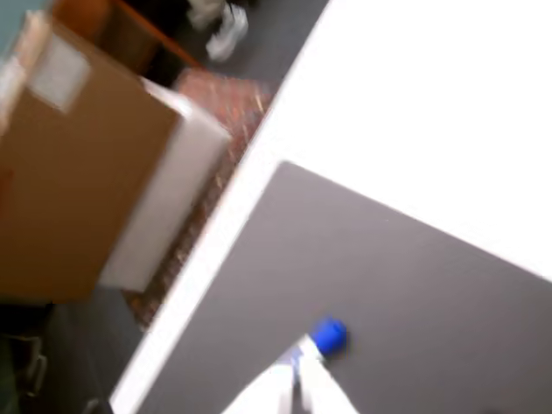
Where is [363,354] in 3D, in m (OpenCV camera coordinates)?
(0.070, 0.118, 0.244)

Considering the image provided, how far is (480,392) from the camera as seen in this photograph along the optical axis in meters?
0.19

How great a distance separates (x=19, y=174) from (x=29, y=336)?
2.30m

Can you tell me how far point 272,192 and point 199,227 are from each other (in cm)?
46.9

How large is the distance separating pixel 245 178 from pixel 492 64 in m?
0.26

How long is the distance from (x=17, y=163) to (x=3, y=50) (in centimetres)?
208.9

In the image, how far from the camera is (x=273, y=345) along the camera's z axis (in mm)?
293

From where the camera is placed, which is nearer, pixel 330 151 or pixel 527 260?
pixel 527 260

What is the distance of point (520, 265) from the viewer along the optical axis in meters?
0.20

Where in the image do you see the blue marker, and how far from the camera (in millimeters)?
(327, 335), 250 millimeters

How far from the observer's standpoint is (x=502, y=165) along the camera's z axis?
0.711 ft

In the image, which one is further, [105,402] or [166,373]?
[105,402]

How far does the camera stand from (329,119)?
12.50 inches

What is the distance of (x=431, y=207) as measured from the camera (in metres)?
0.24

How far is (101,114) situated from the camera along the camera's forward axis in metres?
0.58

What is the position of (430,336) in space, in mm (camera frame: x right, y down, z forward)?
(111, 93, 218)

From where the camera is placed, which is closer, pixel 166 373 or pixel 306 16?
pixel 166 373

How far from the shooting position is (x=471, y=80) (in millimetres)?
245
